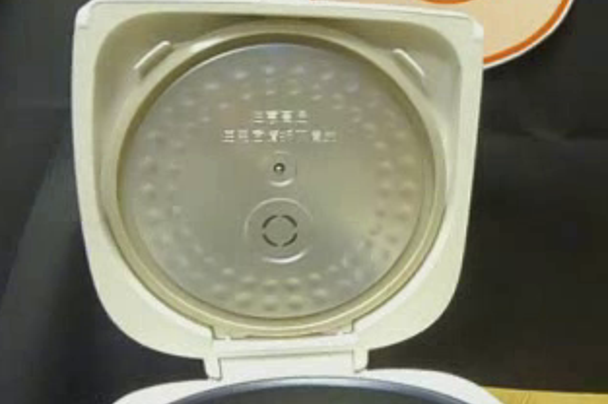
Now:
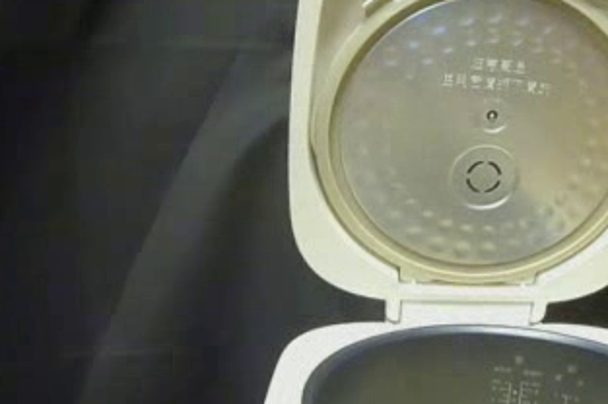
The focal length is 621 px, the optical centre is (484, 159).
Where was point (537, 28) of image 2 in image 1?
[315, 74]
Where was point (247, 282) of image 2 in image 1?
[99, 344]
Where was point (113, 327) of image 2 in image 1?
out of view
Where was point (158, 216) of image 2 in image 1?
[8, 280]
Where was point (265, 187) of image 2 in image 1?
hidden
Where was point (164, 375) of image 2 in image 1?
out of view
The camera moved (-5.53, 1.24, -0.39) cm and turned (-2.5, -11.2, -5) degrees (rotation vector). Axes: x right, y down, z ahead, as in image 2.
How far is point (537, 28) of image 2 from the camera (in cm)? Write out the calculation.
Match in image 1: (315, 74)
Lens distortion: too large to triangulate
Depth by eye ≈ 36.4 cm
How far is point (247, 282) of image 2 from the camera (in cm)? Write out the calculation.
Match in image 1: (99, 344)
Lens distortion: too large to triangulate
Depth by eye ≈ 70.8 cm
